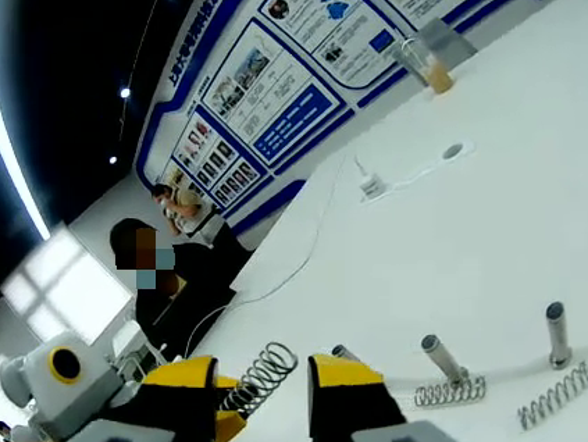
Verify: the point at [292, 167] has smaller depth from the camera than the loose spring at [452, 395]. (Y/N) N
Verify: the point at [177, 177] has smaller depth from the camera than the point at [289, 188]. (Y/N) N
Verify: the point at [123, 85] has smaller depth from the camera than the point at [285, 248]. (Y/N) N
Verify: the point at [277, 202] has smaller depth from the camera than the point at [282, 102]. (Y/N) N
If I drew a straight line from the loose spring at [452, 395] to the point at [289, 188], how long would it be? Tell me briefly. ~3.11 meters
